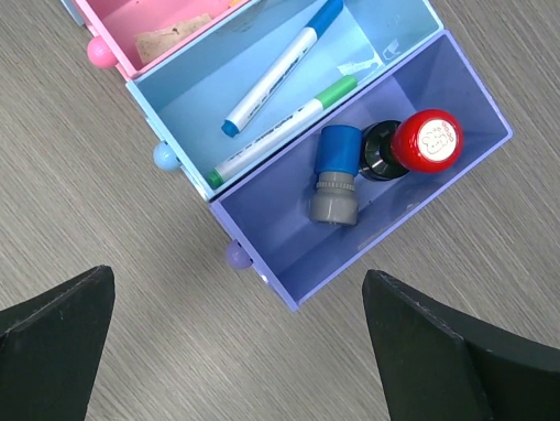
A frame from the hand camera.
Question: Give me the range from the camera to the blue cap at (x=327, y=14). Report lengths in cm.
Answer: Approximately 29.5 cm.

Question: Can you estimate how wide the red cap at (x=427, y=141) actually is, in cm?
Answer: The red cap at (x=427, y=141): about 3.7 cm.

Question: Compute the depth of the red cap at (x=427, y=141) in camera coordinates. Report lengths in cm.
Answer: The camera is 23.6 cm from the red cap at (x=427, y=141).

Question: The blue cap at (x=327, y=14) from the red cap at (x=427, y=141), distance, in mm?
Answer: About 123 mm.

